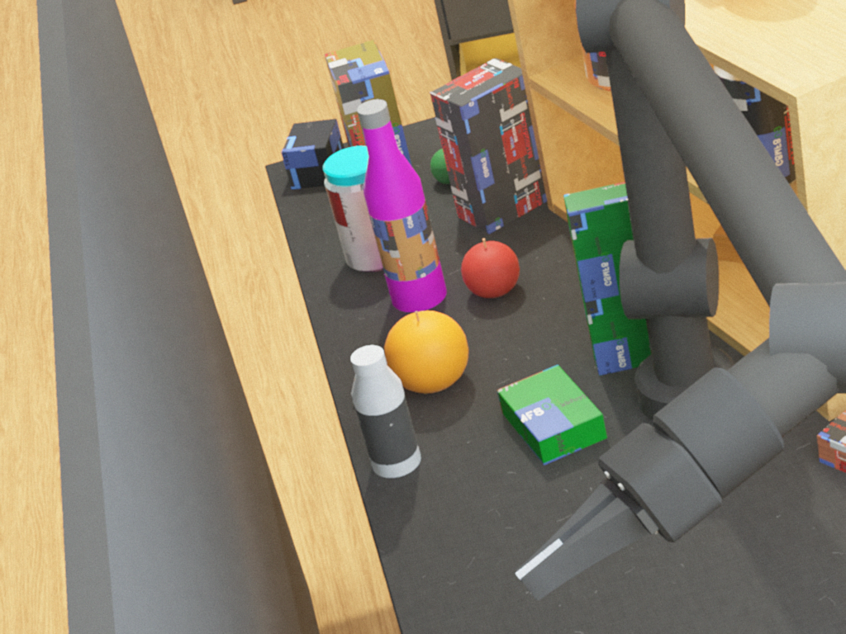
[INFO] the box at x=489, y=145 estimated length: 0.18 m
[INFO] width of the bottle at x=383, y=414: 0.05 m
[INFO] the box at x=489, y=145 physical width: 0.10 m
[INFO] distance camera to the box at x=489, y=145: 1.91 m
